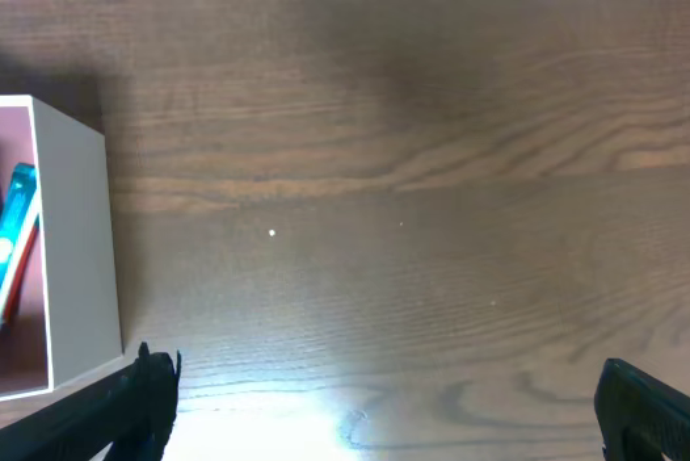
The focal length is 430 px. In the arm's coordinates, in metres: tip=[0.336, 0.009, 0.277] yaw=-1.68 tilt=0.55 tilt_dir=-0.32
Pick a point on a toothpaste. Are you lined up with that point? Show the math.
Toothpaste: at (19, 218)
Spot straight below the gripper: (344, 307)
Error right in the picture ~ -0.254 m
Error up in the picture ~ 0.070 m
Picture right, in the arm's axes = (cos(yaw), sin(yaw)) = (cos(-1.68), sin(-1.68)) = (-0.109, -0.994)
Picture up, in the arm's axes = (-sin(yaw), cos(yaw)) = (0.994, -0.109)
Move = error right * picture right + error up * picture up = -0.254 * (-0.109, -0.994) + 0.070 * (0.994, -0.109) = (0.097, 0.245) m
Goal = tip + move = (0.336, 0.009) + (0.097, 0.245) = (0.433, 0.254) m
Distance to move = sqrt(0.097**2 + 0.245**2) = 0.264 m
Lined up (within 0.02 m)? 0.264 >= 0.02, so no
